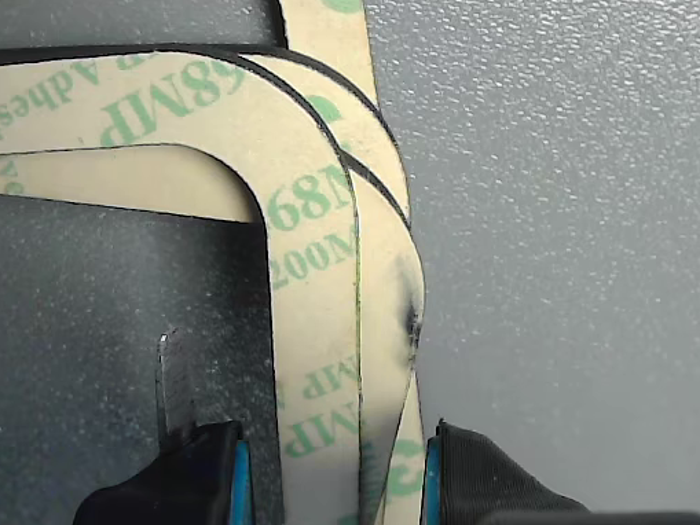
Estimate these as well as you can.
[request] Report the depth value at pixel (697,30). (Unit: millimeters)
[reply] 130 mm
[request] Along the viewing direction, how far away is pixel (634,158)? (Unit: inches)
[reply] 5.5 in
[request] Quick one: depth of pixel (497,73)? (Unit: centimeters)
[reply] 13.2 cm
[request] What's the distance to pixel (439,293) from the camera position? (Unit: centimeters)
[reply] 14.7 cm
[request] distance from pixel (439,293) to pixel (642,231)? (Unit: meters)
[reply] 0.034 m
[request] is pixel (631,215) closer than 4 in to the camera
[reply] no
